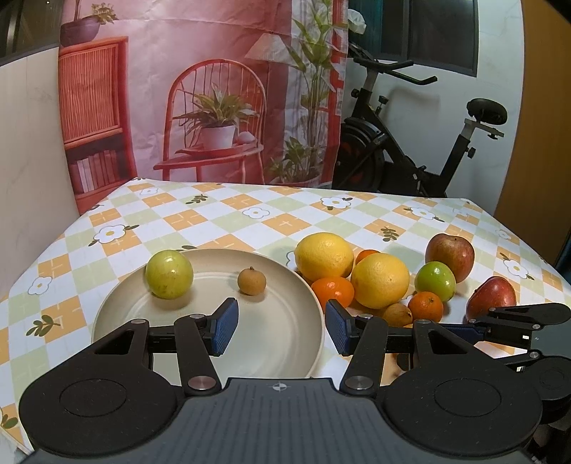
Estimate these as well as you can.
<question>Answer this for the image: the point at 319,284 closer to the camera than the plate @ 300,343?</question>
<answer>No.</answer>
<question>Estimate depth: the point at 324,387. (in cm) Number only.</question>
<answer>6.1</answer>
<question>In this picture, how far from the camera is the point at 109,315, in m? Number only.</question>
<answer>0.200</answer>
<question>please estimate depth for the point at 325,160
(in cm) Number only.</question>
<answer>135.4</answer>
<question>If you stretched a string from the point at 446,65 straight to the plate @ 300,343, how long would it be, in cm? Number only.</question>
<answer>172.3</answer>
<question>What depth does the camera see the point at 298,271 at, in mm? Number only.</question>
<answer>310</answer>
